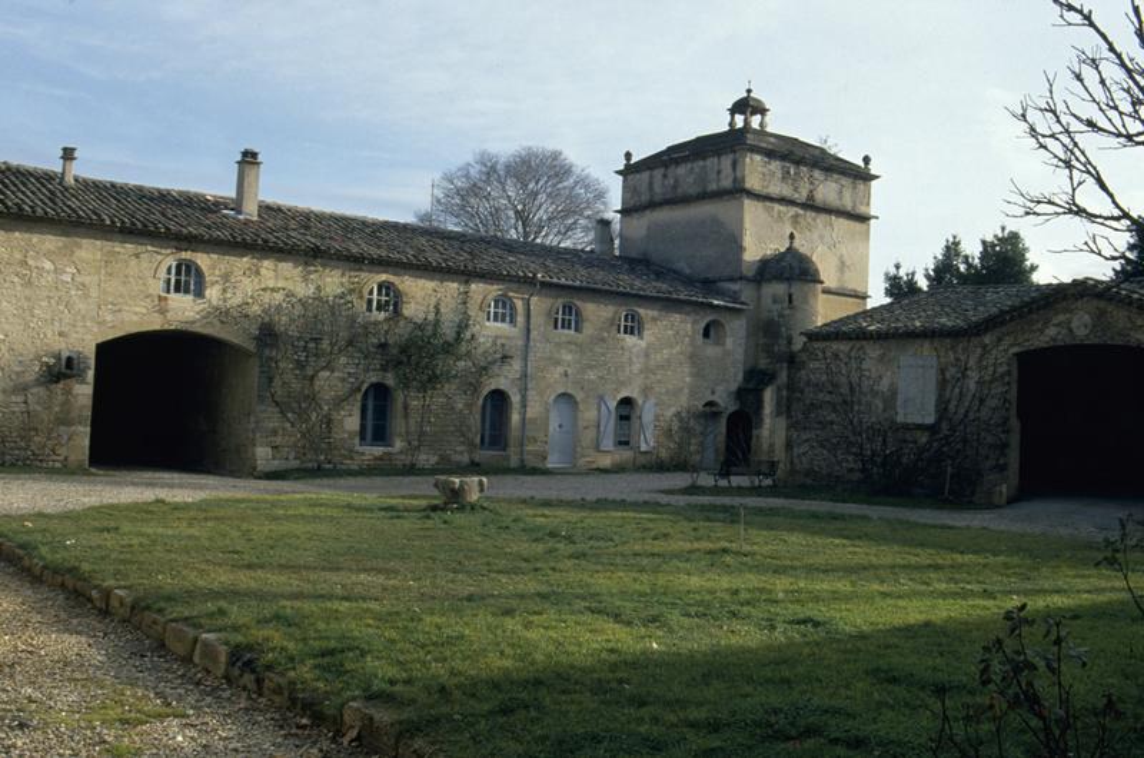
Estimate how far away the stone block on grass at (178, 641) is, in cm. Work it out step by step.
Endpoints: (164, 635), (195, 644)
True span ≈ 21.4 cm
Span in pixels = sqrt((195 - 164)^2 + (644 - 635)^2) = 32 px
Focal length ≈ 1090 px
Depth = focal length * true span / span in pixels = 1090 * 21.4 / 32 = 728.9 cm
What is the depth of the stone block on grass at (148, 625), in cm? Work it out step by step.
Endpoints: (131, 620), (163, 638)
True span ≈ 25.9 cm
Span in pixels = sqrt((163 - 131)^2 + (638 - 620)^2) = 37 px
Depth = focal length * true span / span in pixels = 1090 * 25.9 / 37 = 763.0 cm
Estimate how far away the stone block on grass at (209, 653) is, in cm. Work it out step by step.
Endpoints: (213, 633), (213, 676)
True span ≈ 26.4 cm
Span in pixels = 676 - 633 = 43 px
Depth = focal length * true span / span in pixels = 1090 * 26.4 / 43 = 669.2 cm
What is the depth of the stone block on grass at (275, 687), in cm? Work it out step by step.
Endpoints: (276, 673), (276, 704)
True span ≈ 17.5 cm
Span in pixels = 704 - 673 = 31 px
Depth = focal length * true span / span in pixels = 1090 * 17.5 / 31 = 615.3 cm
